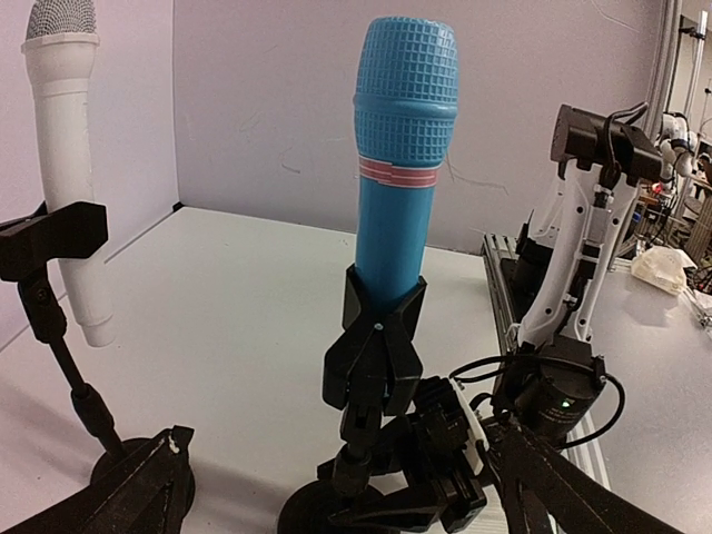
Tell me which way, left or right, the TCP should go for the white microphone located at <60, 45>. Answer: left
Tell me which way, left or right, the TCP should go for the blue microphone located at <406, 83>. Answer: right
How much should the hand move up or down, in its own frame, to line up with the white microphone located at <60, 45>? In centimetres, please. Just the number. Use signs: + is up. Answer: 13.2
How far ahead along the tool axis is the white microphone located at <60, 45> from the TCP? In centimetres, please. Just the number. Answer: 11.4
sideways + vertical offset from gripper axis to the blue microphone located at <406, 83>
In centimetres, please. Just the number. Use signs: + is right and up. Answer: 2.4, 9.2
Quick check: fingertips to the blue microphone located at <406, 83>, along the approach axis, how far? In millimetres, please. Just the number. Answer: 93
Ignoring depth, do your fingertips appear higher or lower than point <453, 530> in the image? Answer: higher
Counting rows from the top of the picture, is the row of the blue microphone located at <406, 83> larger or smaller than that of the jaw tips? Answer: smaller
